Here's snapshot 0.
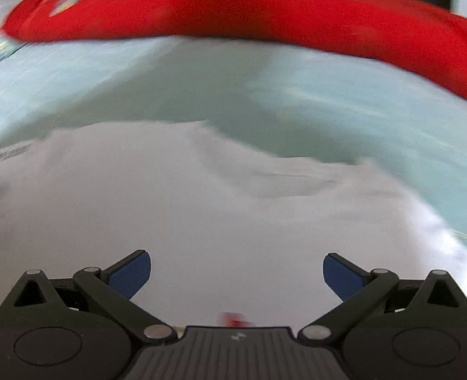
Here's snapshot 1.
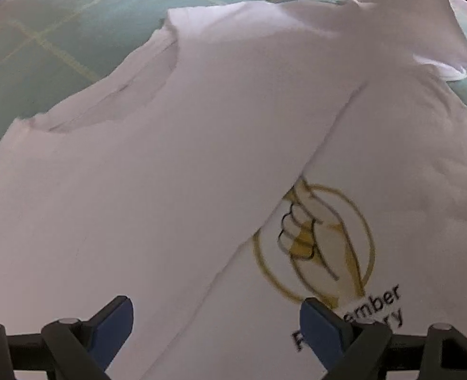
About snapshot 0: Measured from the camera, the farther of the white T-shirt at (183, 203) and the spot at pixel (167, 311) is the white T-shirt at (183, 203).
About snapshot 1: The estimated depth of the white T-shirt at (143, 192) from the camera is 8.4 in.
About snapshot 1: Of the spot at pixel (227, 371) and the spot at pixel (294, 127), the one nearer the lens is the spot at pixel (227, 371).
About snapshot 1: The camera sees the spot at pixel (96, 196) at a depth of 8.3 in.
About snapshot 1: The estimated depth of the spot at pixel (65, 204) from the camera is 8.1 in.
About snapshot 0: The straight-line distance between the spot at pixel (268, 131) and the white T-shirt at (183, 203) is 4.9 in.
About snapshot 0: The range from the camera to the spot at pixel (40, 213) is 8.5 in.
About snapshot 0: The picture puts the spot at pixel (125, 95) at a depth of 13.4 in.
